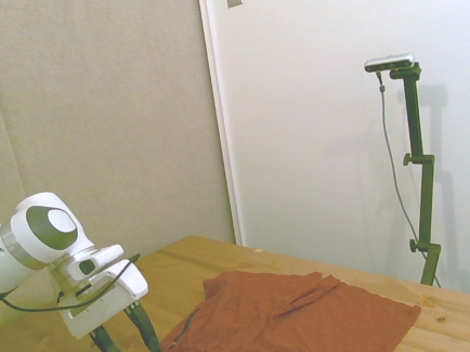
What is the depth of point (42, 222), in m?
0.648
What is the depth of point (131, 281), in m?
0.709
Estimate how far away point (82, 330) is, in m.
0.775
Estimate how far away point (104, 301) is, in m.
0.735
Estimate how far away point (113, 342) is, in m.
0.780
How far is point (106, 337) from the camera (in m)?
0.776
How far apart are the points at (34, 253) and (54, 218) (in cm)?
6.3
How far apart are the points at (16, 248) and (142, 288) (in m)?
0.202
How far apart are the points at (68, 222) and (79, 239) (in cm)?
5.5
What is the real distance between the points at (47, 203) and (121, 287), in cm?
19.6
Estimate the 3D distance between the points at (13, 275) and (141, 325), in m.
0.217
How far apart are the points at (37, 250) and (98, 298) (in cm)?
14.9
